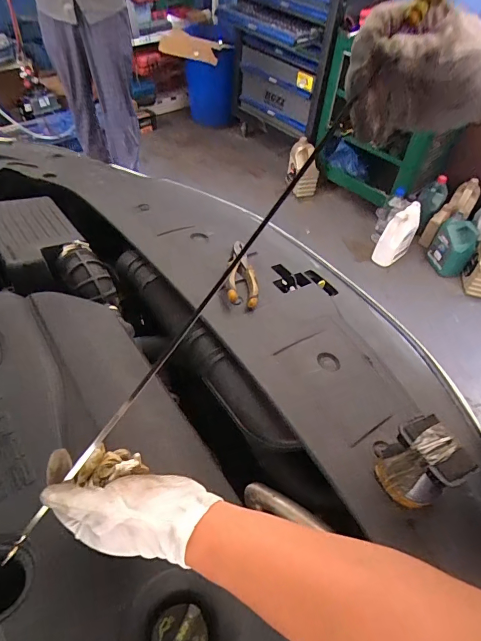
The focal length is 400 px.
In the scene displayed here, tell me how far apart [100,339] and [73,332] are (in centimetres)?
3.8

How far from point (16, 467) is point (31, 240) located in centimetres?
47.0

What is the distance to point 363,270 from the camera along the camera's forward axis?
6.570 feet

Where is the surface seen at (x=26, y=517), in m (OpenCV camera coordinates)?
(-0.211, 0.194, 0.391)

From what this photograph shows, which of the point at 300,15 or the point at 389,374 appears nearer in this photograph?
the point at 389,374

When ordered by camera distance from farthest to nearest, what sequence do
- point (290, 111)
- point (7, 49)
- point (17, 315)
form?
point (290, 111), point (7, 49), point (17, 315)

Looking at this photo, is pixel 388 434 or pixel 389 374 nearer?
pixel 388 434

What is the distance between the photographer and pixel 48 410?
19.10 inches

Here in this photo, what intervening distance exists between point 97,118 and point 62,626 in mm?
2729

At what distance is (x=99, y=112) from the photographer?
2424mm

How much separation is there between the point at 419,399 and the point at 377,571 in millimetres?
424

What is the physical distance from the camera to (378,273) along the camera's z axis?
199.3 centimetres

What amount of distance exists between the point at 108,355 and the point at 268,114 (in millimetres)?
2437

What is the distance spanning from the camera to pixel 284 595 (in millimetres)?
272

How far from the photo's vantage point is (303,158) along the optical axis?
2.263 m

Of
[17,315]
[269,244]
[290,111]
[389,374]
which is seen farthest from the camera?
[290,111]

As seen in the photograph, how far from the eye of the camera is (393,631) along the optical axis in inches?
9.46

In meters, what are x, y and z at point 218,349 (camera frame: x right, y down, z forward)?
(-0.036, 0.048, 0.654)

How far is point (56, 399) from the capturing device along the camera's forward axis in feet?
1.635

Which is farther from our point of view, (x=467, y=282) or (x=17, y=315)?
(x=467, y=282)

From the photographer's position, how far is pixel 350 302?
2.696ft

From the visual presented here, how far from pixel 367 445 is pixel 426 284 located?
1.616m

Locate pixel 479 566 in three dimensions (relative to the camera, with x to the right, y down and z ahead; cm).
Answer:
(28.0, 28.8, 46.4)
